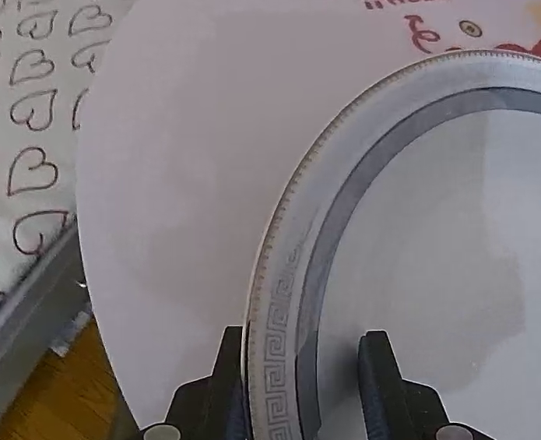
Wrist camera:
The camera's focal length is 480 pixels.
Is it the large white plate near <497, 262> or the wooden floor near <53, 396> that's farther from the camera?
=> The wooden floor.
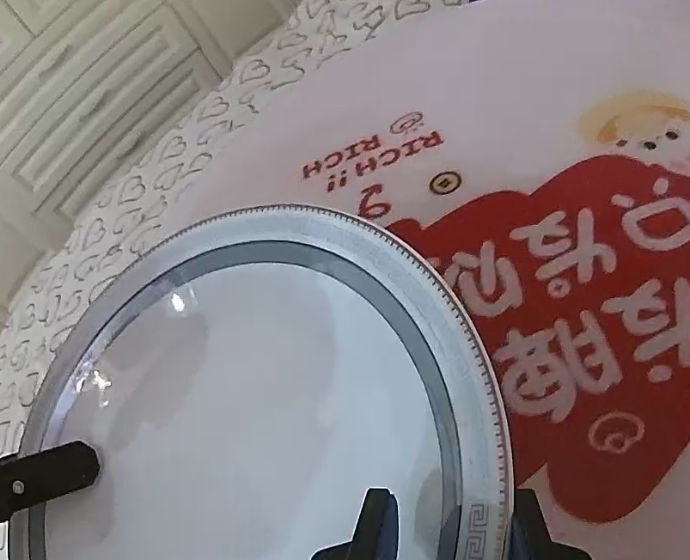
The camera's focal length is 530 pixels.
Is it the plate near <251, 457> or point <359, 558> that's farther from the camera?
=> The plate near <251, 457>.
